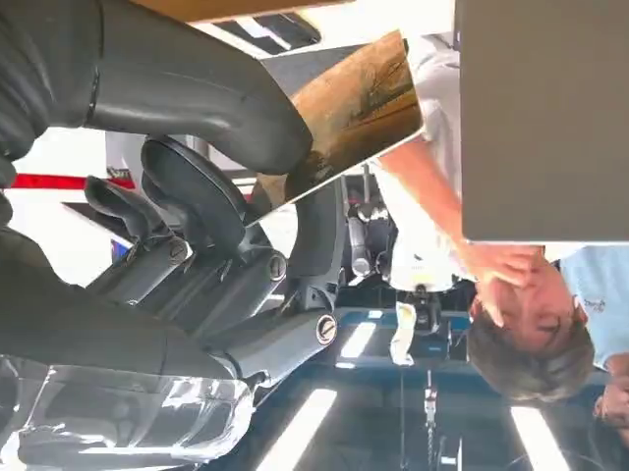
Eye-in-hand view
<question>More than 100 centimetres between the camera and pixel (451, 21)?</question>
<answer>No</answer>
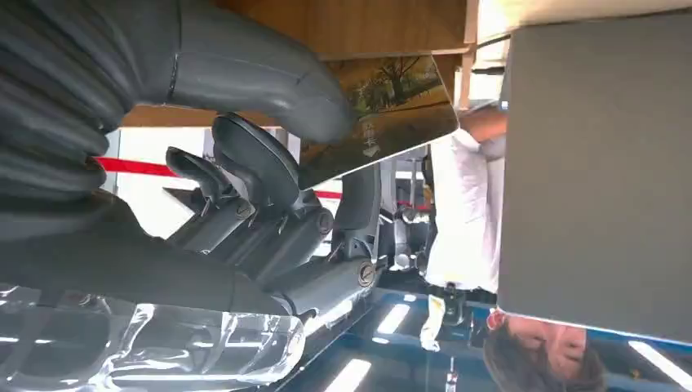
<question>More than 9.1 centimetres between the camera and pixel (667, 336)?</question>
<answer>Yes</answer>
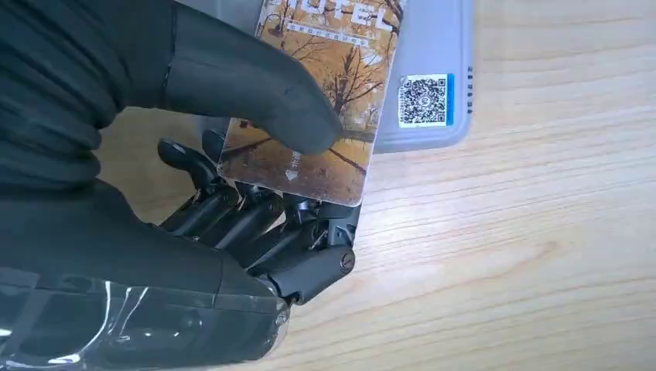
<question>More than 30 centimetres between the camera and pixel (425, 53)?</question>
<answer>No</answer>
